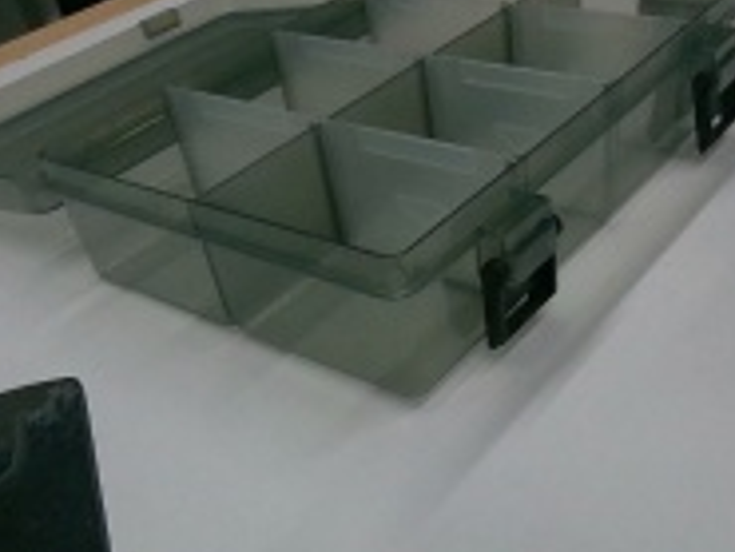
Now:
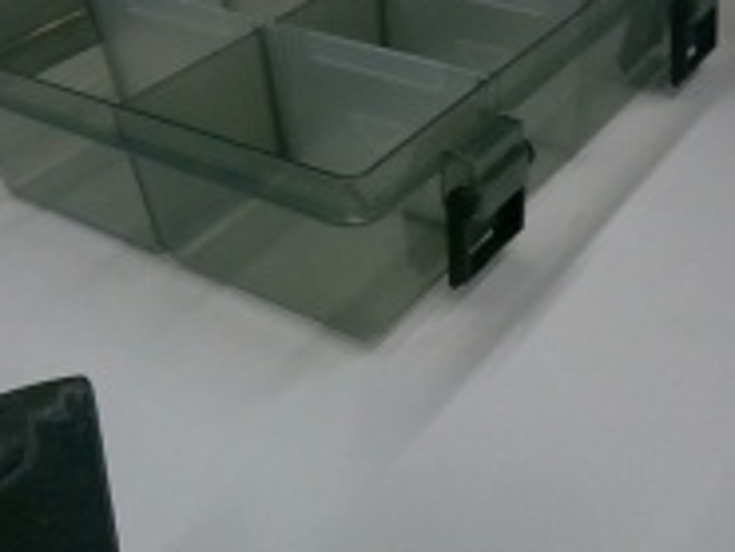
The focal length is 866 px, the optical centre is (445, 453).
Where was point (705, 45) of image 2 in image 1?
[730, 113]
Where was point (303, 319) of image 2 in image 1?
[357, 381]
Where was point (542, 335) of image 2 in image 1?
[575, 389]
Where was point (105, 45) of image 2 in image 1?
[182, 145]
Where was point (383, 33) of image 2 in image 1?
[428, 122]
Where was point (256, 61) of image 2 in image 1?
[313, 154]
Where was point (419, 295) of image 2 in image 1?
[461, 356]
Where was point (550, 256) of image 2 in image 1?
[584, 314]
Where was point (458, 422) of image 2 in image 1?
[496, 470]
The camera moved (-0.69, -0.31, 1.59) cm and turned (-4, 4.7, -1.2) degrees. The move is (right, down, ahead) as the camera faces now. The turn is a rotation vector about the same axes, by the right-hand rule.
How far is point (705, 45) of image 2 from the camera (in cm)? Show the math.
Match in image 1: (730, 113)
Lens distortion: small
Corrected for the turn = (730, 113) rotated by (4, -4.7, 1.2) degrees = (668, 56)
Disparity in x = 668 - 705 = -37 px
Pixels from centre = 668 - 445 = 223 px
Depth = (focal length * move right - pixels from centre * move ahead) / disparity = (866 * (-0.69) - 223 * 1.59) / (-37) = (-597.54 - 354.57) / (-37) = -952.11 / (-37) = 25.7 cm
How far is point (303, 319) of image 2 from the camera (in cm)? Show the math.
Match in image 1: (357, 381)
Lens distortion: small
Corrected for the turn = (357, 381) rotated by (4, -4.7, 1.2) degrees = (286, 316)
Disparity in x = 286 - 303 = -17 px
Pixels from centre = 286 - 445 = -159 px
Depth = (focal length * move right - pixels from centre * move ahead) / disparity = (866 * (-0.69) - (-159) * 1.59) / (-17) = (-597.54 - (-252.81)) / (-17) = -344.73 / (-17) = 20.3 cm
